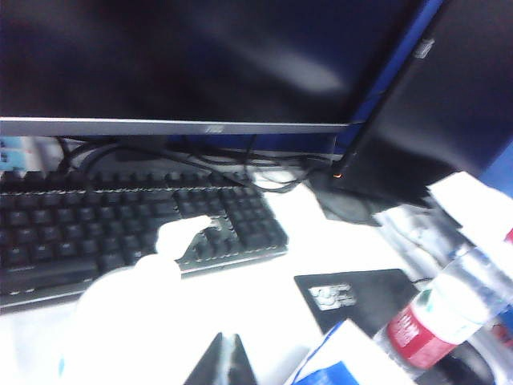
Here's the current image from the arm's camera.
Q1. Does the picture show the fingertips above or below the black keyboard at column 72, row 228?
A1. The fingertips appear below the black keyboard at column 72, row 228 in the picture.

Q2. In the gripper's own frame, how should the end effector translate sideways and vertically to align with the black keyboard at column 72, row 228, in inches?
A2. The gripper should go 6.7 inches left and 4.5 inches down.

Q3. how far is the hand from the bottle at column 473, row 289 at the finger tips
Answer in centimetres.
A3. Around 33.7 centimetres, I'd say.

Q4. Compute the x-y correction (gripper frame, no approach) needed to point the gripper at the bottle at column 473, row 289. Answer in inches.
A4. To line the gripper up with the bottle at column 473, row 289 in its own frame, it should move 8.2 inches right and 6.8 inches down.

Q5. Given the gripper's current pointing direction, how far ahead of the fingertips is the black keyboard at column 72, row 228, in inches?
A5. That'd be 8.5 inches.

